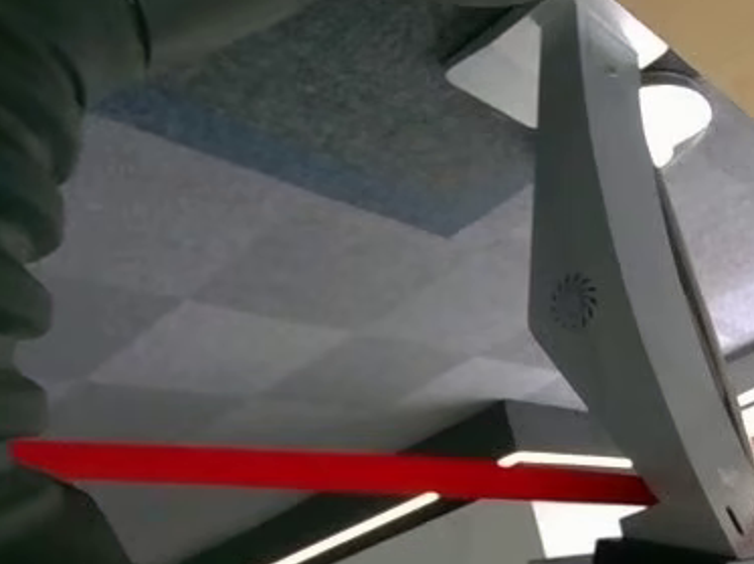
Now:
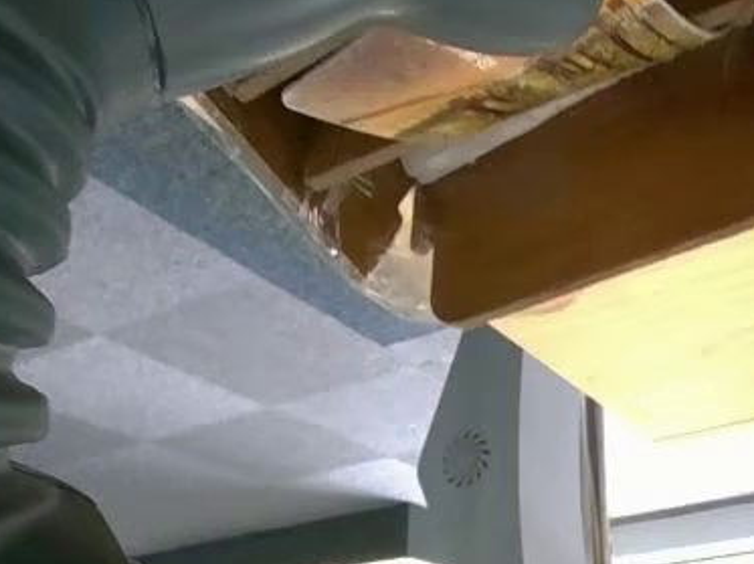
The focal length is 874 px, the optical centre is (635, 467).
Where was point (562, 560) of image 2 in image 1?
[691, 377]
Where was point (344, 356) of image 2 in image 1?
[413, 258]
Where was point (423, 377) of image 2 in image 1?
[493, 260]
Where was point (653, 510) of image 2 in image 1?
[745, 345]
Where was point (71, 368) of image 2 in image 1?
[170, 341]
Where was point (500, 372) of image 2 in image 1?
[584, 209]
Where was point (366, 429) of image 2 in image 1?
[449, 332]
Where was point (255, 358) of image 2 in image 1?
[332, 285]
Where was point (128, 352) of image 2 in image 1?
[215, 311]
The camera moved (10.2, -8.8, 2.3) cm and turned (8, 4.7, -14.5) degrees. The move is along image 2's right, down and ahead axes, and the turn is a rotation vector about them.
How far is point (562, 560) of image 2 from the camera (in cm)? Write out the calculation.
Match in image 1: (691, 377)
Lens distortion: small
With the camera's turn undone = (691, 377) rotated by (-8, -4.7, 14.5) degrees = (625, 506)
Disparity in x = 625 - 562 = 63 px
Pixels from centre = 625 - 635 = -10 px
Depth = (focal length × move right - pixels from centre × move ahead) / disparity = (874 × 10.2 - (-10) × 2.3) / 63 = (8914.8 - (-23)) / 63 = 8937.8 / 63 = 141.9 cm
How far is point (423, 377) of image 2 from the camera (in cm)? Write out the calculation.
Match in image 1: (493, 260)
Lens distortion: small
With the camera's turn undone = (493, 260) rotated by (-8, -4.7, 14.5) degrees = (464, 345)
Disparity in x = 464 - 423 = 41 px
Pixels from centre = 464 - 635 = -171 px
Depth = (focal length × move right - pixels from centre × move ahead) / disparity = (874 × 10.2 - (-171) × 2.3) / 41 = (8914.8 - (-393.3)) / 41 = 9308.1 / 41 = 227.0 cm
